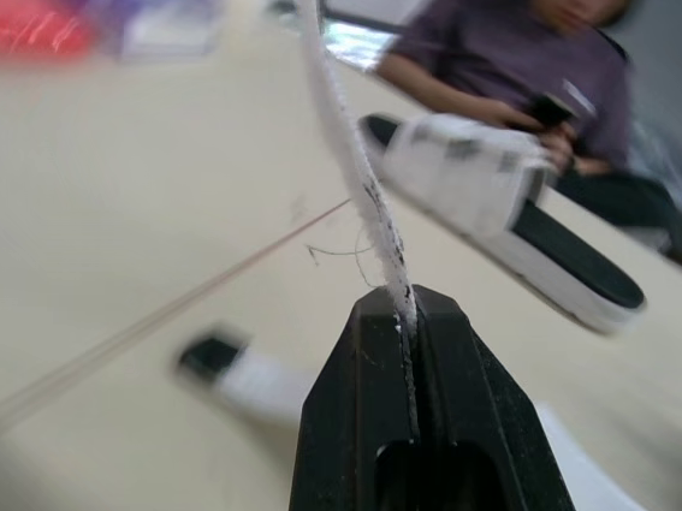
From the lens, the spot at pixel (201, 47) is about thirty-eight centimetres away.
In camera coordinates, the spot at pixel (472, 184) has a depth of thirty-five centimetres.
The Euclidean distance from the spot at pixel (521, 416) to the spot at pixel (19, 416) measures thirteen centimetres.
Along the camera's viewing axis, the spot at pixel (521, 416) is six centimetres out.
